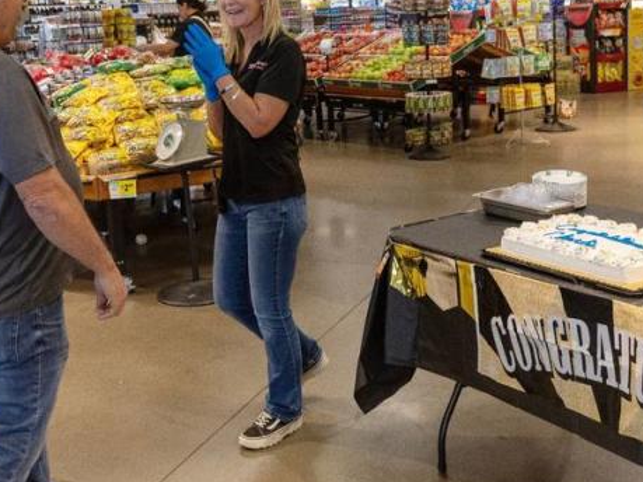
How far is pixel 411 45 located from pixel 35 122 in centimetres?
867

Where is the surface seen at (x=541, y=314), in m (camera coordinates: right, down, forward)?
(0.54, 0.18, 2.42)

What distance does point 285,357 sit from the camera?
3.19 m

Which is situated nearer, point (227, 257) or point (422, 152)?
point (227, 257)

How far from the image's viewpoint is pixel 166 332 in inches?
180

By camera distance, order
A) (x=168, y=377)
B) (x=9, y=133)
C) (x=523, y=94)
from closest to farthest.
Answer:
(x=9, y=133) < (x=168, y=377) < (x=523, y=94)

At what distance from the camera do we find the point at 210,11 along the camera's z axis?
49.0ft

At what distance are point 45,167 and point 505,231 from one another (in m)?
1.32

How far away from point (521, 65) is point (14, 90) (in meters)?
8.64

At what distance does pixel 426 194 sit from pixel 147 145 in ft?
9.69

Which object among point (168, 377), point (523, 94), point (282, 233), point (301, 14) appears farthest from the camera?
point (301, 14)

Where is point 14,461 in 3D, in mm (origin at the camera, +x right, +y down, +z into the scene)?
(-711, 511, 2233)

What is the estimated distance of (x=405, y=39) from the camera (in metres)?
9.58

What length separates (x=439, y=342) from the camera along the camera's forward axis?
2825 millimetres

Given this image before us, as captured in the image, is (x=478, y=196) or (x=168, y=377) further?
(x=168, y=377)

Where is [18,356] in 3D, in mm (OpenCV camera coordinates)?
(-690, 263, 2186)

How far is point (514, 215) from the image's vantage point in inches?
119

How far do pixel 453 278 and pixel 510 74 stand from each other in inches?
302

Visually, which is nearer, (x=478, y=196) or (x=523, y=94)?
(x=478, y=196)

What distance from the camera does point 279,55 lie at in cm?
292

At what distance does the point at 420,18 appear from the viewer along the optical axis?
30.8 ft

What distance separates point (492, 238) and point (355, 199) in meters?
4.65

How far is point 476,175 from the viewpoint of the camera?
8207mm
